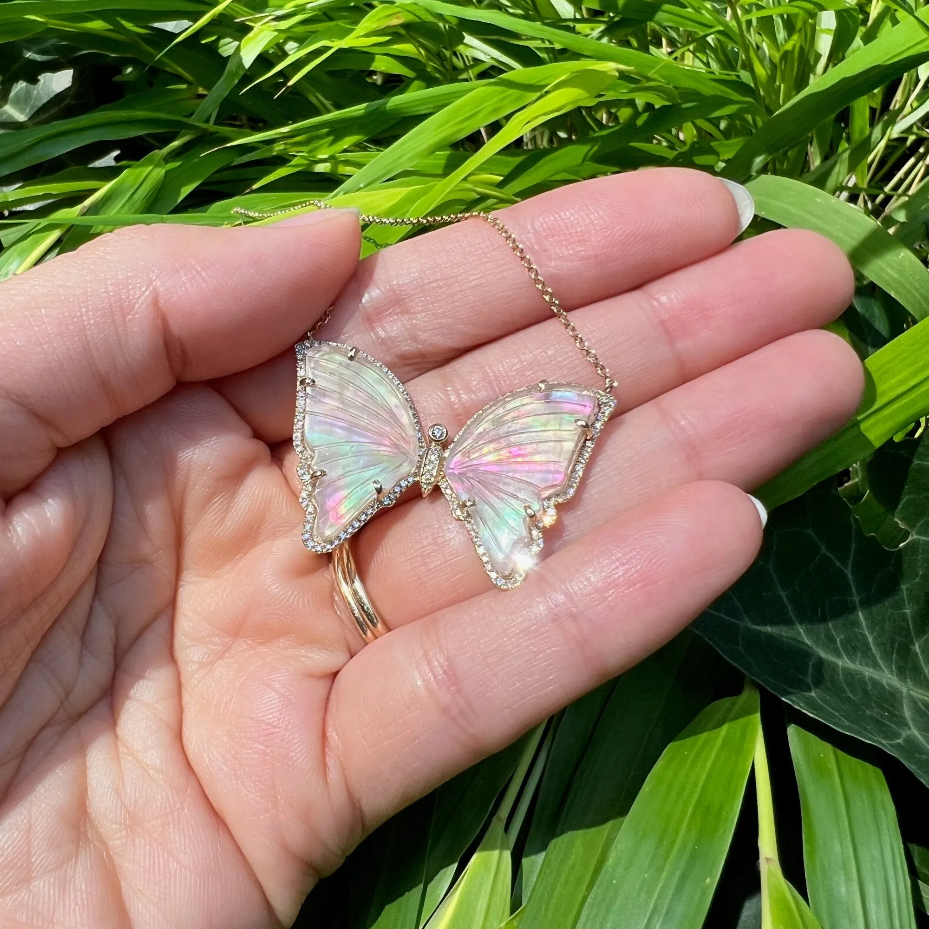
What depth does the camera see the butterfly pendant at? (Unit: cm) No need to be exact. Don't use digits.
Sixteen centimetres.
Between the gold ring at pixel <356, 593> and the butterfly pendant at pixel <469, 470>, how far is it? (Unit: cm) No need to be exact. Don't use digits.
Two centimetres.
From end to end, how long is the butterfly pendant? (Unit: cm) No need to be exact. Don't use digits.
Four centimetres.
